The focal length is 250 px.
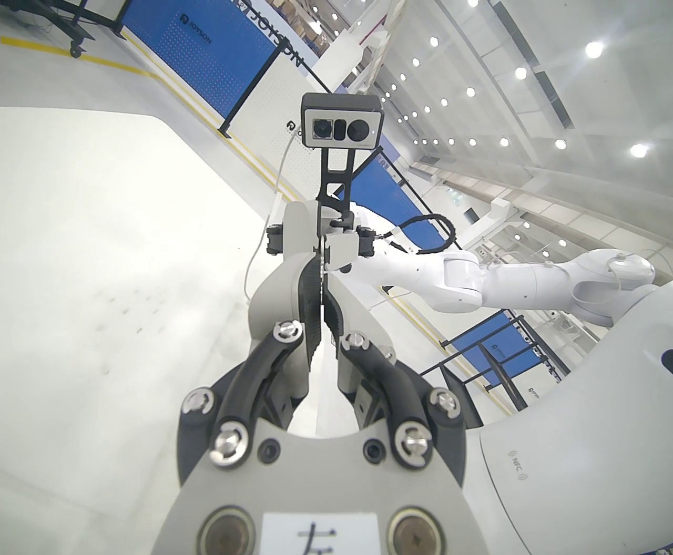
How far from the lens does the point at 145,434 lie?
0.697 feet

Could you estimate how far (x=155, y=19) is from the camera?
6.981 feet

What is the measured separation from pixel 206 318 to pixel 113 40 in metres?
3.408

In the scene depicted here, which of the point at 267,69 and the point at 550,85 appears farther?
the point at 550,85

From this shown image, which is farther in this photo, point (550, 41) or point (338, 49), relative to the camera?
point (338, 49)

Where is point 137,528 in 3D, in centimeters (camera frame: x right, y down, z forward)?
(-14.4, 19.0, 17.0)

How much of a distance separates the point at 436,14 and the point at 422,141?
114.01 inches

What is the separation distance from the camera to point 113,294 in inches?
10.10

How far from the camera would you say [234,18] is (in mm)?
2151

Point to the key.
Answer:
[323,260]

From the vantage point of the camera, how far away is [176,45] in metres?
2.255

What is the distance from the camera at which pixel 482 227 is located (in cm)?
510.4

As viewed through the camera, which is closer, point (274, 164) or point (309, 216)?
point (309, 216)

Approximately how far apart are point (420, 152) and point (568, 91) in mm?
3671

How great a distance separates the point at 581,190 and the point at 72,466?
6346mm

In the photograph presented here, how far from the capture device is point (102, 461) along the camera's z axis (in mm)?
179

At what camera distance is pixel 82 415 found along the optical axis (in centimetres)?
18.5

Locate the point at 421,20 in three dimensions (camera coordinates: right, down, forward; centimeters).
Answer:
(171.1, -468.0, 424.3)
